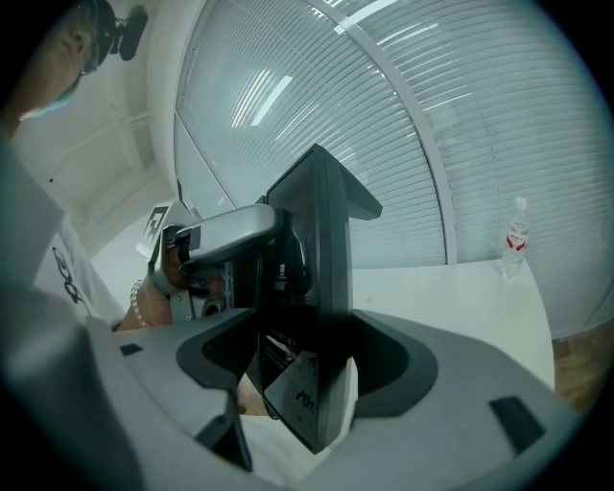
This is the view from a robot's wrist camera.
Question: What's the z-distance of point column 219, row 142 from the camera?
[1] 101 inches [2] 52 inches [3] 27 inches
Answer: 3

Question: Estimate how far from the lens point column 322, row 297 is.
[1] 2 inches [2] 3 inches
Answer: 2

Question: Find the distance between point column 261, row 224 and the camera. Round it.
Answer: 4 inches

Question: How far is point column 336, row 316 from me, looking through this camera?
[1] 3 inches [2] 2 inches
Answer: 1

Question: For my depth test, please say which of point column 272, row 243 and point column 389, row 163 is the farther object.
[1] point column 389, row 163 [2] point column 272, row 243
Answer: 1

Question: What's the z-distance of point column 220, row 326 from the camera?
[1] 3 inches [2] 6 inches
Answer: 1

